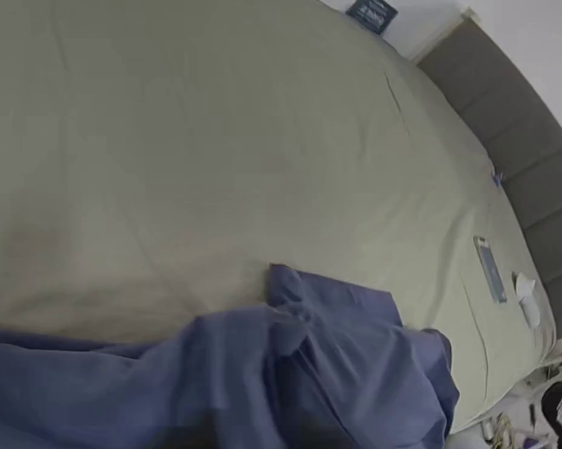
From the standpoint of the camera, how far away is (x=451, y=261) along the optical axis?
1.686 ft

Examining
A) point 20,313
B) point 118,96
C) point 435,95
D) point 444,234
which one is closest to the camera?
point 20,313

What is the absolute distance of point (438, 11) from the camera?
1.117 m

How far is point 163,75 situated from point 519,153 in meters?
1.016

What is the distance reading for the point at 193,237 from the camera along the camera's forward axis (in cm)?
25.0

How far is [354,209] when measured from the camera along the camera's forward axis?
39.9 centimetres

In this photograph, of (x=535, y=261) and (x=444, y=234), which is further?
(x=535, y=261)

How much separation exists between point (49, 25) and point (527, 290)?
992mm

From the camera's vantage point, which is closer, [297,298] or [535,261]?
[297,298]

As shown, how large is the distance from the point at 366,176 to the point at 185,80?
262 millimetres

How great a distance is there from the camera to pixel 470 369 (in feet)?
1.354

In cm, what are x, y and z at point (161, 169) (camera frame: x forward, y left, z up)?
(26.4, 9.5, 4.6)

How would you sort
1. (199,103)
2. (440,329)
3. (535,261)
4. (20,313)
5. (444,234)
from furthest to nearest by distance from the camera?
1. (535,261)
2. (444,234)
3. (440,329)
4. (199,103)
5. (20,313)

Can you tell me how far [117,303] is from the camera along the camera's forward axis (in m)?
0.192

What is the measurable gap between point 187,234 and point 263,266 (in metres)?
0.067

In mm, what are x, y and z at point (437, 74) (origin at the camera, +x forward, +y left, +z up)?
(1143, -585, 576)

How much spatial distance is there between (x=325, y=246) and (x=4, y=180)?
0.281 metres

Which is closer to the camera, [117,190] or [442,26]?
[117,190]

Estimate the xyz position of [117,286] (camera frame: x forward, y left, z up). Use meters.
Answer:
(0.197, 0.103, -0.037)

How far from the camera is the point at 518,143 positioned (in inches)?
35.01

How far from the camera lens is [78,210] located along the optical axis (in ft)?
0.675

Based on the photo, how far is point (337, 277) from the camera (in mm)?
324

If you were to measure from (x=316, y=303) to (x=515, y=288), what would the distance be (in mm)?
662
